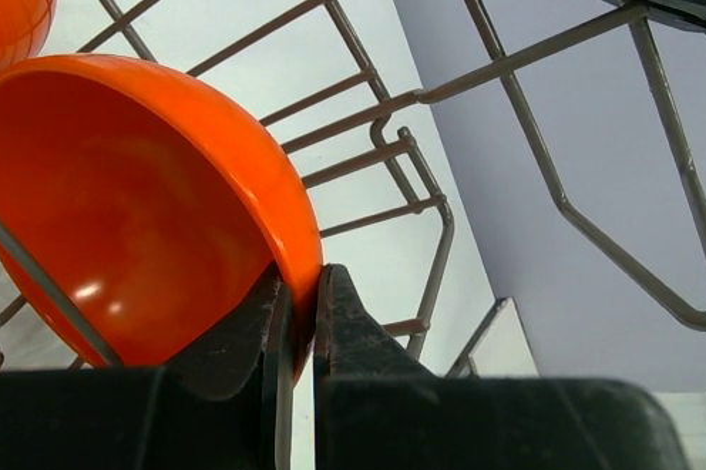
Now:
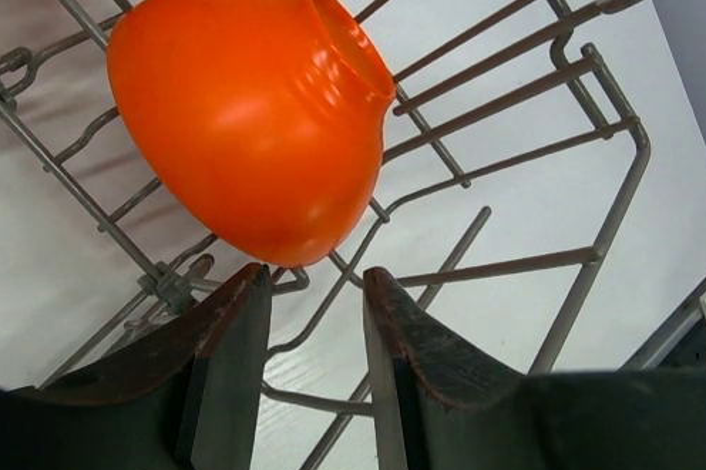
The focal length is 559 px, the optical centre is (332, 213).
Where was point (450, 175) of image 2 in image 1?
hidden
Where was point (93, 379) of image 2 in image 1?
on the gripper
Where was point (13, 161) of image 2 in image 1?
out of view
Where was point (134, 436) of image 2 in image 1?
on the gripper
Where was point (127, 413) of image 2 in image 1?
on the gripper
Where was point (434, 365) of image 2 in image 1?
on the gripper
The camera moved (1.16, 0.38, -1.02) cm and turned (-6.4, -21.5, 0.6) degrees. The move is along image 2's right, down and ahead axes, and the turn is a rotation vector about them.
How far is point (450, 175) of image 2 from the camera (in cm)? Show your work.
In image 1: hidden, so can't triangulate
Depth: about 37.1 cm
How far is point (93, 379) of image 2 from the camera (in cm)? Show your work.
In image 1: it moves with the camera, so can't triangulate
Depth: about 7.4 cm
